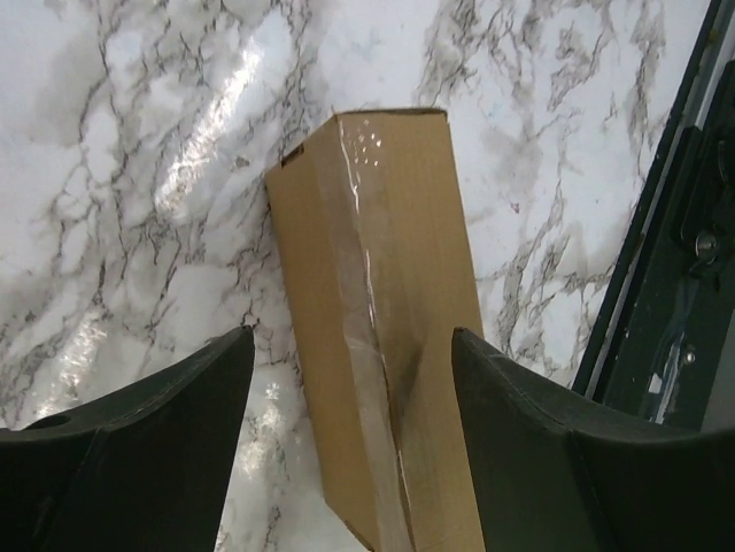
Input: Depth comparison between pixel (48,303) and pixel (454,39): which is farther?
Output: Pixel (454,39).
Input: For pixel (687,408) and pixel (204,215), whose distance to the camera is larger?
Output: Pixel (687,408).
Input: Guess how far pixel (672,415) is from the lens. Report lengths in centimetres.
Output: Around 38 centimetres.
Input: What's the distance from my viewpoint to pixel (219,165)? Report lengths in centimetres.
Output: Around 23 centimetres.
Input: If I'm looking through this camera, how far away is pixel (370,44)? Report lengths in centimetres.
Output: Around 26 centimetres.
